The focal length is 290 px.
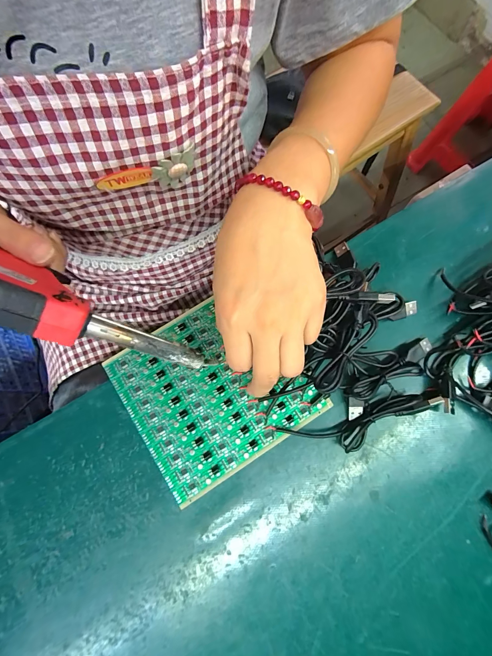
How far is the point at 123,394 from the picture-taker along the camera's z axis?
0.255 metres

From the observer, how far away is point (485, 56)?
3.708 feet

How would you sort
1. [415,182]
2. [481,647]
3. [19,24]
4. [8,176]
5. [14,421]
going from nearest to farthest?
[19,24]
[8,176]
[481,647]
[14,421]
[415,182]

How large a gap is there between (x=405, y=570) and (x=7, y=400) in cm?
93.8

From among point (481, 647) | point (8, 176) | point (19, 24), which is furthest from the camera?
point (481, 647)

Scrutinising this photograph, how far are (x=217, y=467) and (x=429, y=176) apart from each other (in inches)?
49.78

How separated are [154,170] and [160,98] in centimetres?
4.6

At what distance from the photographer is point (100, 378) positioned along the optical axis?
36.1 centimetres

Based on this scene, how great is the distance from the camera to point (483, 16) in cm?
108.3

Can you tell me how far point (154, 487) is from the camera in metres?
0.244

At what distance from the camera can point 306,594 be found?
0.747 ft

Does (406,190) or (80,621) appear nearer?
(80,621)

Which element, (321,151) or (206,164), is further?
(206,164)

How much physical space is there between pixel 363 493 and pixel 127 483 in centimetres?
19.9

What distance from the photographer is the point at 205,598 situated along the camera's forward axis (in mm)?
229

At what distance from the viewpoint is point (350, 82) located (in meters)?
0.230

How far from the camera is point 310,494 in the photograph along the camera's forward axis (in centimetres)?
24.1

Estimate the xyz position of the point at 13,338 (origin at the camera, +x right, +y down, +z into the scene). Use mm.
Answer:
(-752, 32, 941)

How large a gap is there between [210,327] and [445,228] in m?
0.251

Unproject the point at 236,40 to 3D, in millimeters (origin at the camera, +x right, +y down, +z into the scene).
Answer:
(-6, -164, 161)

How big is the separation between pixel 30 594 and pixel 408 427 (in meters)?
0.333

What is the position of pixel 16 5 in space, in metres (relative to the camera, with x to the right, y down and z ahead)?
(-0.104, -0.146, 0.130)

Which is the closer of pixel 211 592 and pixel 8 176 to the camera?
pixel 8 176
